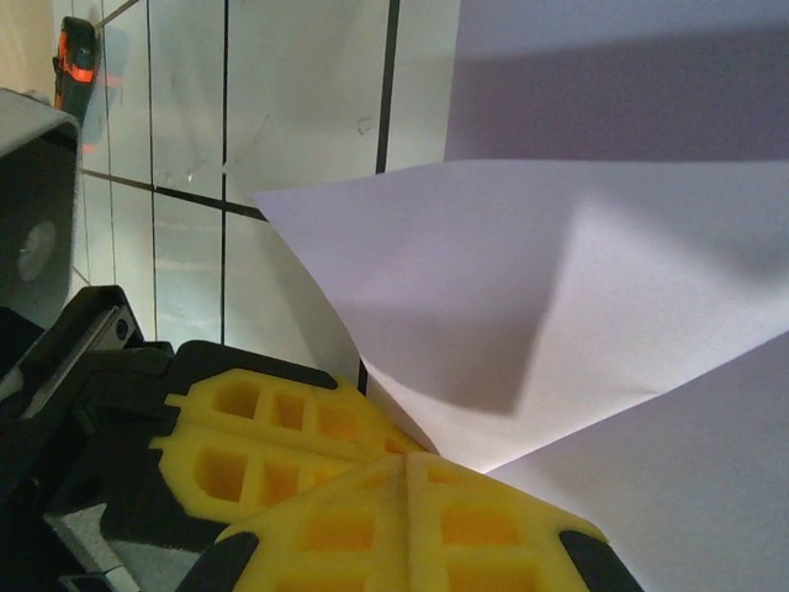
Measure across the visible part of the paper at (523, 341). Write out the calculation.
Real size: about 5.8 cm
Endpoints: (523, 162), (523, 454)
Size in pixels = 454 - 162 = 292 px
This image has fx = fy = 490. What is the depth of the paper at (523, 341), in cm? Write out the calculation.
Distance = focal length * real size / size in pixels = 490 * 5.8 / 292 = 9.7 cm
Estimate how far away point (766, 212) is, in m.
0.066
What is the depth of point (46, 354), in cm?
11.6
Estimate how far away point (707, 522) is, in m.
0.075
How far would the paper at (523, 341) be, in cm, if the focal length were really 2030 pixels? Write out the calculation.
Distance = focal length * real size / size in pixels = 2030 * 5.8 / 292 = 40.3 cm
